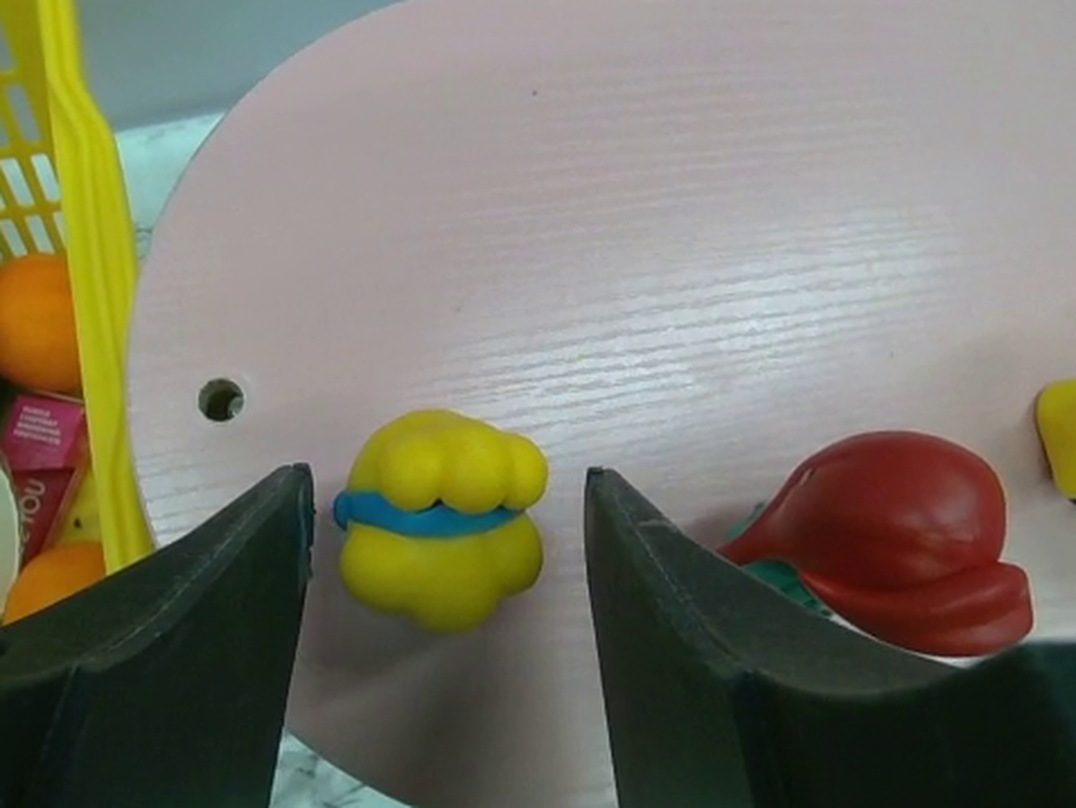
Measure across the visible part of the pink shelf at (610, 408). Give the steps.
Actual span ≈ 18.8 cm
Opposite edges: (132, 421), (1034, 398)
Span in pixels = √((1034 − 132)² + (421 − 398)²) = 902 px
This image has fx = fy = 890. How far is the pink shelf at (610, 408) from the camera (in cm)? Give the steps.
Distance = focal length × actual span / span in pixels = 890 × 18.8 / 902 = 18.5 cm
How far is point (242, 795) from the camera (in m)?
0.107
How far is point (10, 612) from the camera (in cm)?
41.4
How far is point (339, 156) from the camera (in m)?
0.182
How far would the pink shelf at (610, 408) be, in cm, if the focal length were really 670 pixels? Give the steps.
Distance = focal length × actual span / span in pixels = 670 × 18.8 / 902 = 14.0 cm
